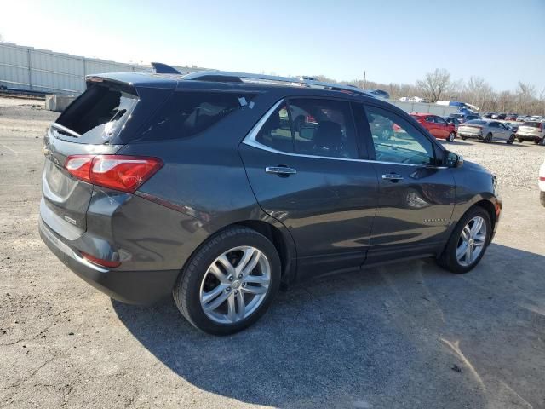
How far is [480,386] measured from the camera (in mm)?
3002

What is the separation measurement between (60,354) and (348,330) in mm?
2109

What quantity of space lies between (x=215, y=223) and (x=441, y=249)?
293 cm

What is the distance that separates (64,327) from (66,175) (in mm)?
1127

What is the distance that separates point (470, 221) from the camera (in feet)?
16.3

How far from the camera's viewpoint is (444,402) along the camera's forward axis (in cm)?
281

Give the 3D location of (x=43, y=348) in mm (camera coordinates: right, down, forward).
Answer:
(-1529, 960, 2955)

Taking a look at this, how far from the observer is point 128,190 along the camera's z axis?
107 inches

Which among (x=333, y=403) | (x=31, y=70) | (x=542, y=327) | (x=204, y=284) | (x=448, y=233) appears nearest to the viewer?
(x=333, y=403)

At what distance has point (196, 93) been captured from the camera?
3078 millimetres

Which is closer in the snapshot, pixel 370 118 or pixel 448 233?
pixel 370 118

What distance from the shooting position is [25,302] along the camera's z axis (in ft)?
11.4

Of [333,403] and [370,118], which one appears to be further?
[370,118]

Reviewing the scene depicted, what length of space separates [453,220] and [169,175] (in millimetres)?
3262

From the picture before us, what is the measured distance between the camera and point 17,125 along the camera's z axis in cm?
1386

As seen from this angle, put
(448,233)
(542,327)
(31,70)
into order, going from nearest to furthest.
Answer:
(542,327) → (448,233) → (31,70)

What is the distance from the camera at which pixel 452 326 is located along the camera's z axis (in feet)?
12.4

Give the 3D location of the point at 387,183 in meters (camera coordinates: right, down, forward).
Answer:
(1.03, -0.19, 3.97)

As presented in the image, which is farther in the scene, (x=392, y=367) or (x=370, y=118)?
(x=370, y=118)

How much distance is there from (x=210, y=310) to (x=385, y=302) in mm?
1768

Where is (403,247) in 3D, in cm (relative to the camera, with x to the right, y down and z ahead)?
(129, 43, 437)

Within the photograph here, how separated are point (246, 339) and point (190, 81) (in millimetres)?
1930

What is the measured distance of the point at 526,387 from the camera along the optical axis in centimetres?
304
